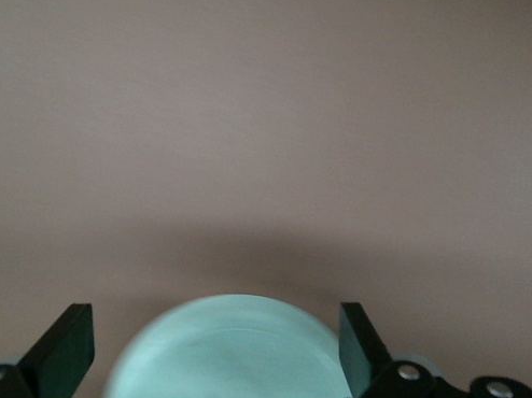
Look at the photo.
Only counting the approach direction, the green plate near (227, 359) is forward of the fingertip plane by 109 mm.
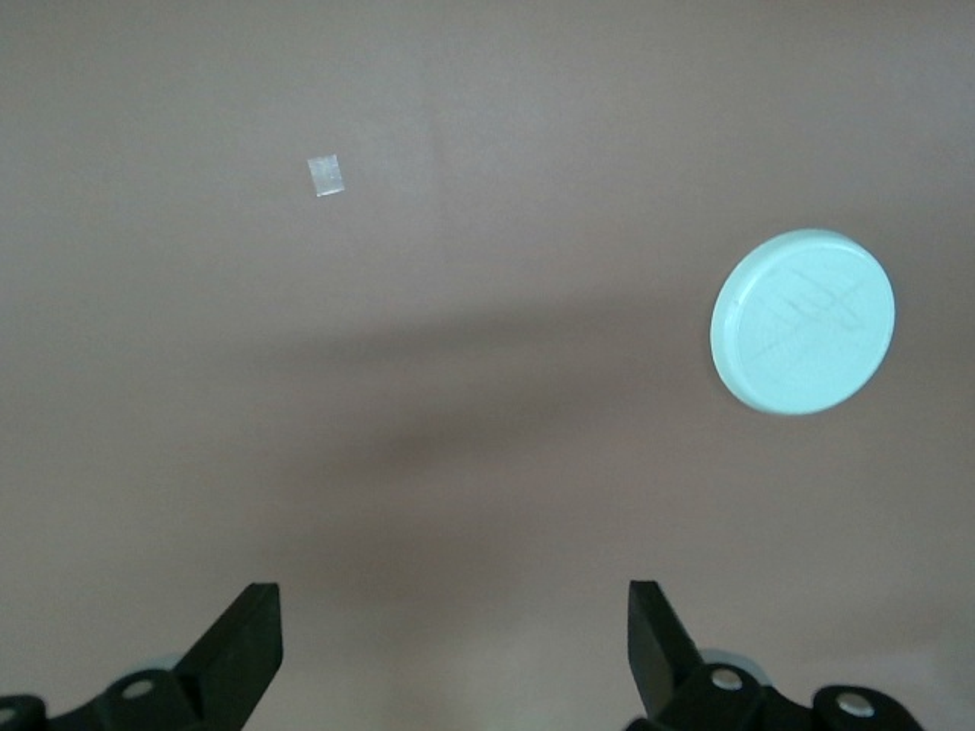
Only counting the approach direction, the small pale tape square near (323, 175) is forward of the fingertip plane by 353 mm.
